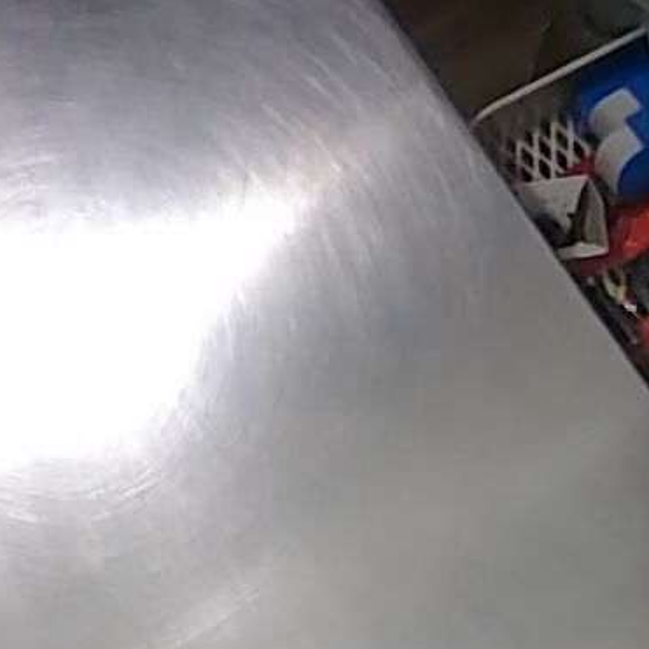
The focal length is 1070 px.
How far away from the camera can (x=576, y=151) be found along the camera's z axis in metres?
0.58

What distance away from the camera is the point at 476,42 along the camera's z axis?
0.59 m

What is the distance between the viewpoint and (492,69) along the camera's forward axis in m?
0.59

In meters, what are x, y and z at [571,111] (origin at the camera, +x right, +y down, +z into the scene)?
(0.135, -0.117, 0.576)

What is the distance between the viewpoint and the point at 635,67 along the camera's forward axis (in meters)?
0.54

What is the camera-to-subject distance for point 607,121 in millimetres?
521

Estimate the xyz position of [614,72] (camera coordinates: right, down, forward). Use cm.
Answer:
(15.3, -13.3, 55.3)

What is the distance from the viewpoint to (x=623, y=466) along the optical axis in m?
0.38

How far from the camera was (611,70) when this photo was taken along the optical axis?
1.817 feet

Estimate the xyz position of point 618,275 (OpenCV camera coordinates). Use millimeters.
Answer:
(161, -27, 584)

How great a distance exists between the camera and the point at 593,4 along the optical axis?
56.1 centimetres

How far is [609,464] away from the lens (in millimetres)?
379
